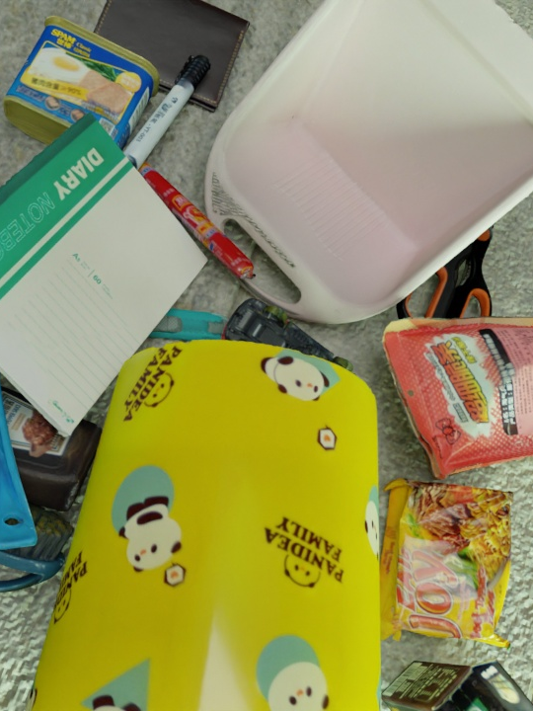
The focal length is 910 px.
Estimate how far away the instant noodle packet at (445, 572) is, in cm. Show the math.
Edge pixels: (445, 483), (445, 637)
True size: about 12.2 cm
Size in pixels = 637 - 483 = 154 px
Depth = focal length * true size / size in pixels = 910 * 12.2 / 154 = 72.1 cm
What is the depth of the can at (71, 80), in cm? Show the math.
Edge pixels: (24, 63), (138, 123)
True size: about 10.5 cm
Size in pixels = sqrt((138 - 24)^2 + (123 - 63)^2) = 129 px
Depth = focal length * true size / size in pixels = 910 * 10.5 / 129 = 74.1 cm
